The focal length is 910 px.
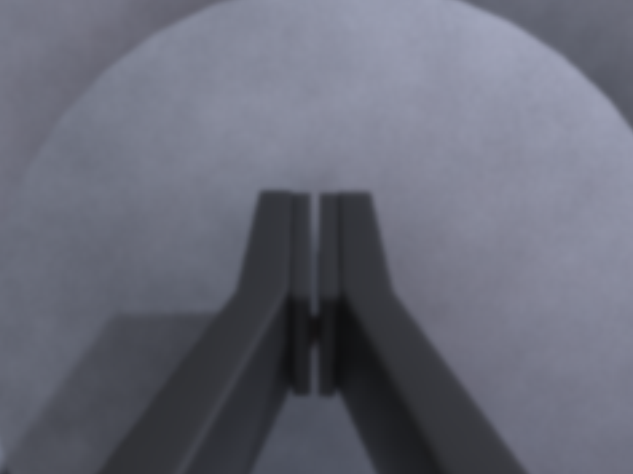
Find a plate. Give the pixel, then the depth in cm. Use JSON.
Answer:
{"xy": [331, 9], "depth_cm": 14.0}

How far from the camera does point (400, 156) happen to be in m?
0.142

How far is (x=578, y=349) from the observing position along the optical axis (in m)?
0.146

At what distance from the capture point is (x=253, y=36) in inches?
5.52

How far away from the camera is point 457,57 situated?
0.464 feet

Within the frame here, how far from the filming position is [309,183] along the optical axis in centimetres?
14.2

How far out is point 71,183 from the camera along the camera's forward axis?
141 mm
